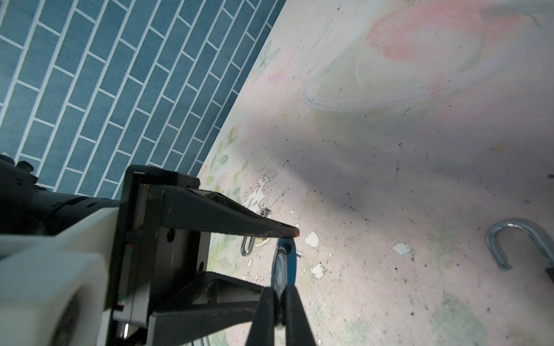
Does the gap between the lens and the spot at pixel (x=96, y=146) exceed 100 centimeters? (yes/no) no
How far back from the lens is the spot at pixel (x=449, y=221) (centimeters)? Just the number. 16.7
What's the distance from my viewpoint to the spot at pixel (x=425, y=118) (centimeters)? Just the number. 20.9
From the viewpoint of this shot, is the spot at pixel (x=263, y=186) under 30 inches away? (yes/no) yes
